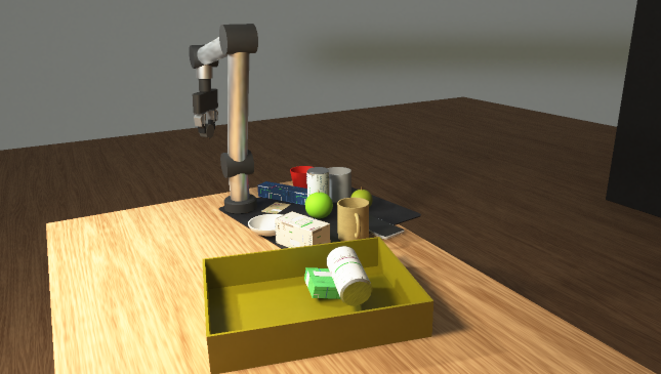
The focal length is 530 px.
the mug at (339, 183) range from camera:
1.6 m
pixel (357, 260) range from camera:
1.1 m
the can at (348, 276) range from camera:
1.0 m
